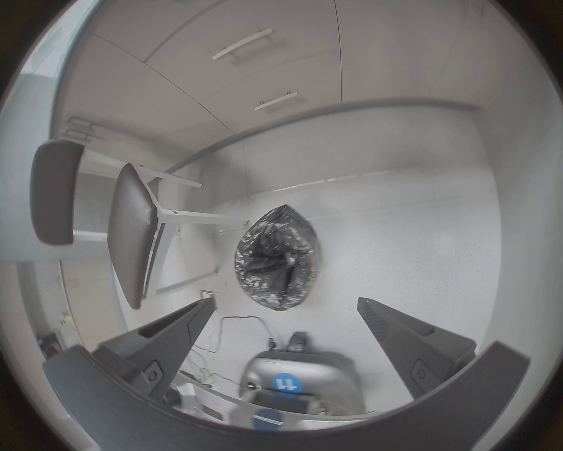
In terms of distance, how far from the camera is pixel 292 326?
614mm

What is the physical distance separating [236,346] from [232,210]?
0.753m

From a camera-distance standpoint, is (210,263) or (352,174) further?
(210,263)

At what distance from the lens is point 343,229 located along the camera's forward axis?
563 mm

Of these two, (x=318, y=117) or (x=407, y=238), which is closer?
(x=407, y=238)

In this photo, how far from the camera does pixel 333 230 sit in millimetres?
575

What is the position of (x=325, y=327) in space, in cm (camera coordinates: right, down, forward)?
(19.0, 43.9, 57.0)

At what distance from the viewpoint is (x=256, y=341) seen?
2.181ft

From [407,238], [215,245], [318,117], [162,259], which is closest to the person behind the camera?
[162,259]

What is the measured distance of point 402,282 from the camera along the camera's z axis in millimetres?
482

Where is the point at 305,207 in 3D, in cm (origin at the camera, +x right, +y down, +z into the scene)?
(9.9, -7.4, 60.8)

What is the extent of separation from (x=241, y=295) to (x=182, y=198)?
68.1cm

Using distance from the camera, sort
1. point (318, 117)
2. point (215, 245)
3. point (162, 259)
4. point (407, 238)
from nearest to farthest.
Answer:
point (162, 259)
point (407, 238)
point (318, 117)
point (215, 245)

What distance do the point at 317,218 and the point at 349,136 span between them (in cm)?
38.0

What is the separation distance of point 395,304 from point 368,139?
2.277ft

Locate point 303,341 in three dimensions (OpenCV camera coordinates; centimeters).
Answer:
(8.7, 45.2, 50.4)

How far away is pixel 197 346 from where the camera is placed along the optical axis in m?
0.798

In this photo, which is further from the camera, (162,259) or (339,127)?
(339,127)

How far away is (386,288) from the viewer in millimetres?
502

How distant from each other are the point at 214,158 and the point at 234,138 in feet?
0.532

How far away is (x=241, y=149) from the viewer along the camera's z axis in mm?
709

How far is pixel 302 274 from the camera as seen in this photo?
36.7 cm

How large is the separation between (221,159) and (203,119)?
11.61 inches
